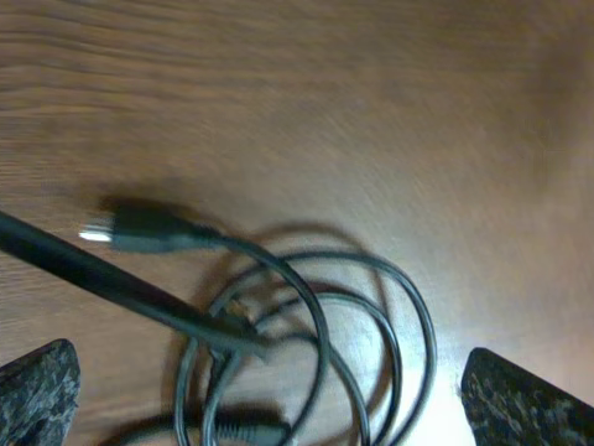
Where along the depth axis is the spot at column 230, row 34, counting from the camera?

17.1cm

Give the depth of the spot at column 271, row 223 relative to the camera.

19.5cm

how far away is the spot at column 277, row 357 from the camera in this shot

21.1cm

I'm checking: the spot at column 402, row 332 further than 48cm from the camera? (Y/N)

N

